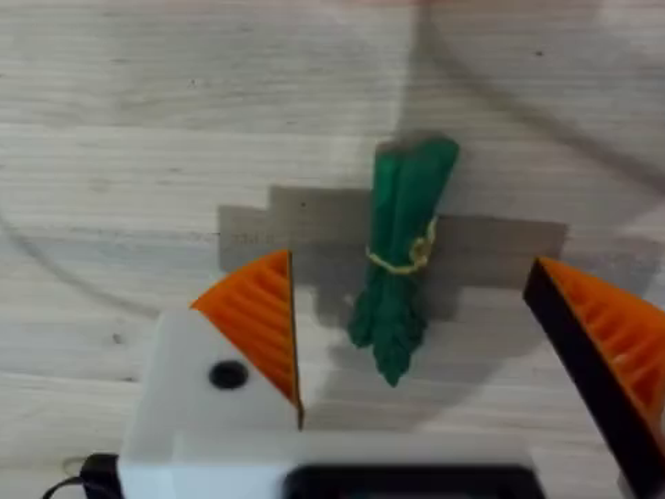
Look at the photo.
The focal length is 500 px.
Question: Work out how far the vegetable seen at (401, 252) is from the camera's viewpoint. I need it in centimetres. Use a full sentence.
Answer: From where the picture was taken, the vegetable seen at (401, 252) is about 19.5 cm away.

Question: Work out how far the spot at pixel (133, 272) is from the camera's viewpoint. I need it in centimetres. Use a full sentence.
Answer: From where the picture was taken, the spot at pixel (133, 272) is about 23.0 cm away.

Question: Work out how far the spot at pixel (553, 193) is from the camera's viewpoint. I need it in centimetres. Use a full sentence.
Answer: From where the picture was taken, the spot at pixel (553, 193) is about 20.7 cm away.

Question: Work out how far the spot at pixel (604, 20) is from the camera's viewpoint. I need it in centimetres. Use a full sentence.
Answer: From where the picture was taken, the spot at pixel (604, 20) is about 17.7 cm away.

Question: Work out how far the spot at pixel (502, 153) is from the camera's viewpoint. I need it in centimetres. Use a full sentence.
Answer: From where the picture was taken, the spot at pixel (502, 153) is about 19.9 cm away.

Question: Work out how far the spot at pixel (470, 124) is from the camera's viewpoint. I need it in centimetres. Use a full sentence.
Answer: From where the picture was taken, the spot at pixel (470, 124) is about 19.4 cm away.

